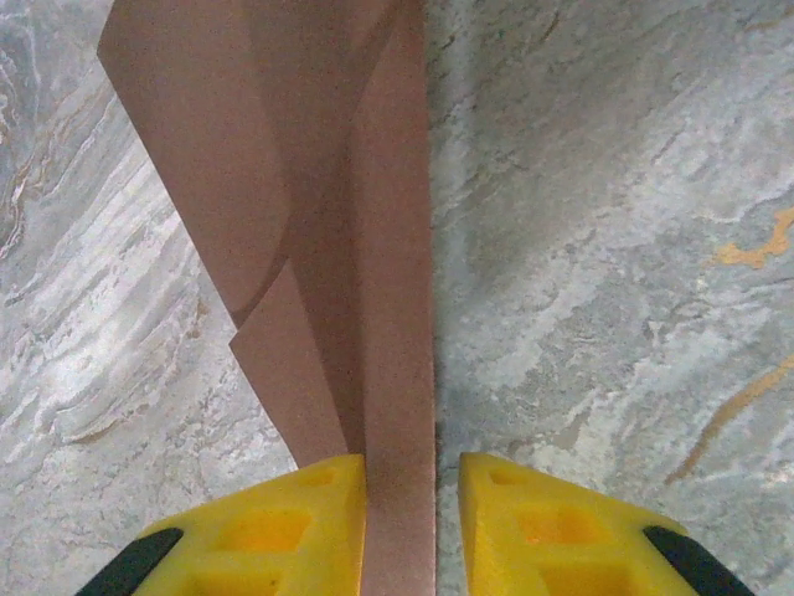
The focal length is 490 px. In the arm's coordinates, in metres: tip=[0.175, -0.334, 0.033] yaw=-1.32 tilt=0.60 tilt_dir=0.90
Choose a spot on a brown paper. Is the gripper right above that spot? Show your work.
Brown paper: at (277, 111)
Spot straight below the gripper: (433, 462)
Offset right in the image ≈ -0.037 m
Offset up in the image ≈ 0.081 m
Image right, in the arm's axes = (cos(yaw), sin(yaw)) = (cos(-1.32), sin(-1.32)) = (0.248, -0.969)
Image up, in the arm's axes = (-sin(yaw), cos(yaw)) = (0.969, 0.248)
Move = offset right · image right + offset up · image up = -0.037 · (0.248, -0.969) + 0.081 · (0.969, 0.248) = (0.069, 0.056) m
Target = tip + move = (0.175, -0.334) + (0.069, 0.056) = (0.244, -0.278) m
Length of the move = √(0.069² + 0.056²) = 0.089 m
Lined up (within 0.02 m)? 0.089 ≥ 0.02, so no
